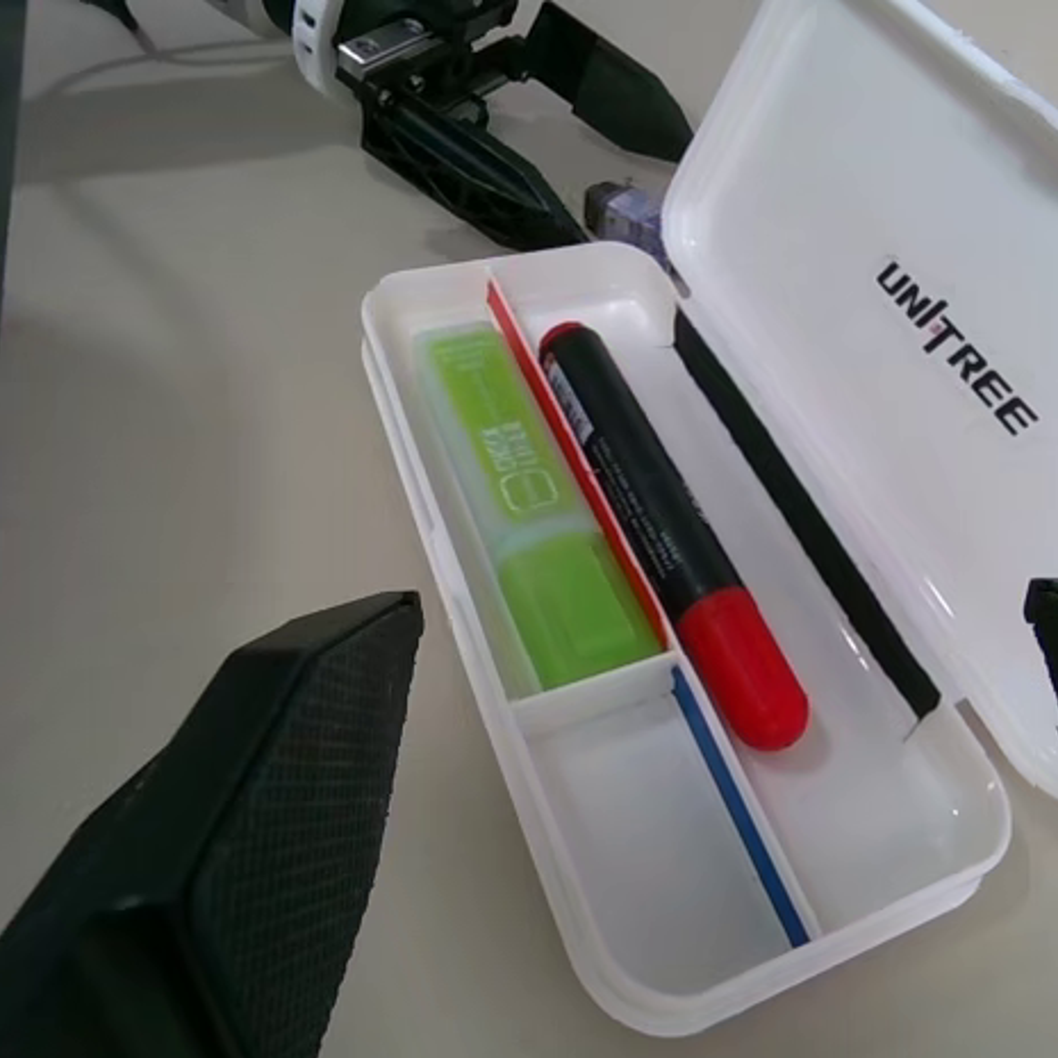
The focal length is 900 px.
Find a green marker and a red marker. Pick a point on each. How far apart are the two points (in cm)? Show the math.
Green marker: pixel (576, 615), depth ~ 18.3 cm
Red marker: pixel (720, 624), depth ~ 18.5 cm
Offset across the image ~ 2.9 cm
Depth offset = 18.5 - 18.3 = 0.2 cm
Total distance = sqrt(offset across the image**2 + depth offset**2) = sqrt(2.9**2 + 0.2**2) = 2.9 cm
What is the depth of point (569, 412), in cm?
22.2
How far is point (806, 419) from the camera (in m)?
0.22
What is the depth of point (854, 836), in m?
0.18
